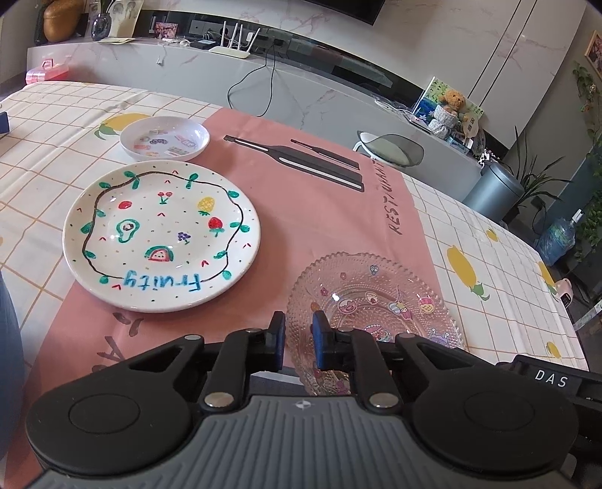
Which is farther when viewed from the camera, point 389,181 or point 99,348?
point 389,181

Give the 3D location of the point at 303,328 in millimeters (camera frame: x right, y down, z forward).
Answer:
(1, 45, 162)

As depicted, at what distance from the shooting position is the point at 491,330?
0.785 feet

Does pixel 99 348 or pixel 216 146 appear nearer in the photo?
pixel 99 348

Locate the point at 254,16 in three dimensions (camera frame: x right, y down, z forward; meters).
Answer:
(-0.245, -1.212, 1.054)

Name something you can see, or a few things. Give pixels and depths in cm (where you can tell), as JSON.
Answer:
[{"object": "grey bin", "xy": [493, 192], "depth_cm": 116.5}, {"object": "chair", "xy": [391, 149], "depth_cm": 101.3}, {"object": "pink table runner", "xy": [301, 211], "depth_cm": 25.2}, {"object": "small white dish", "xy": [164, 139], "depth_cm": 25.4}, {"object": "clear beaded glass plate", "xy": [376, 297]}]

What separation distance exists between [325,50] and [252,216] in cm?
142.7

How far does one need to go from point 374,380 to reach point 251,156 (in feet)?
0.88

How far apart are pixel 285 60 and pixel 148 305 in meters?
1.46

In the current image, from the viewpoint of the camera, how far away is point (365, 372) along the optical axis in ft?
0.24

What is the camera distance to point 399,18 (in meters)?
0.99

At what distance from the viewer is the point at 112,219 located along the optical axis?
0.17 metres

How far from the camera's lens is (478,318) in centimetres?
24.4

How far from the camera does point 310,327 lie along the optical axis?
0.538 ft

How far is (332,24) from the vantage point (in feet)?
3.50

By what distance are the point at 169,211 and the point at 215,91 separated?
125.7 cm

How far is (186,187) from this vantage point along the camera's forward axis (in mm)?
212

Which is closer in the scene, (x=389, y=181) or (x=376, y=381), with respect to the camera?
(x=376, y=381)
